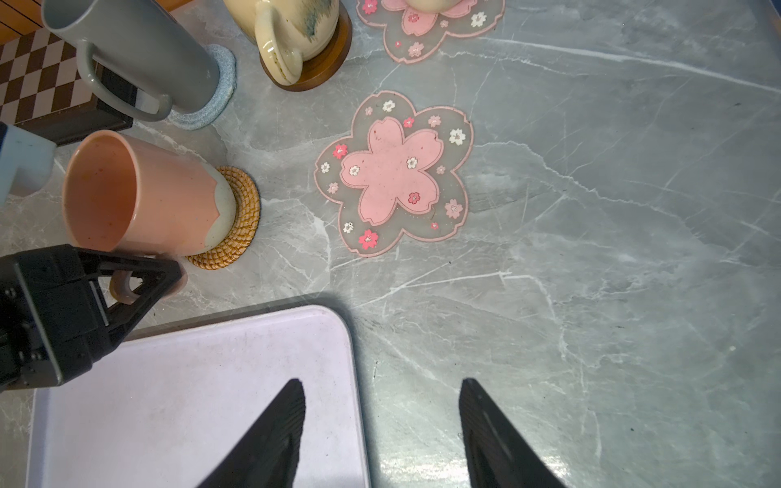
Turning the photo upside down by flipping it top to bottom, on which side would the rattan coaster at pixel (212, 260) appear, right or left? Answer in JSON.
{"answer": "left"}
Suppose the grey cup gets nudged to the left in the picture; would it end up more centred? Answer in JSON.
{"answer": "no"}
